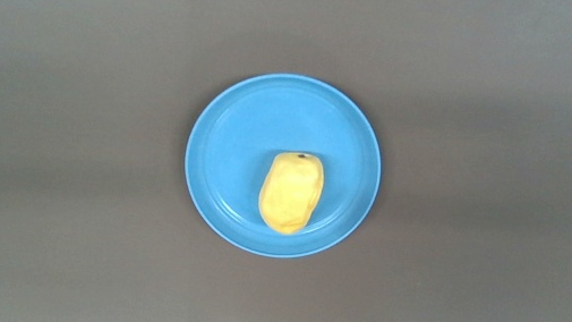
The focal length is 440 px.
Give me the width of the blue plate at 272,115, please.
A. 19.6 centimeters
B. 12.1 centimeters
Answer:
A.
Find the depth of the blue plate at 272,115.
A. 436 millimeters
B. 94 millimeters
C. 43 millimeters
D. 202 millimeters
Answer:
A.
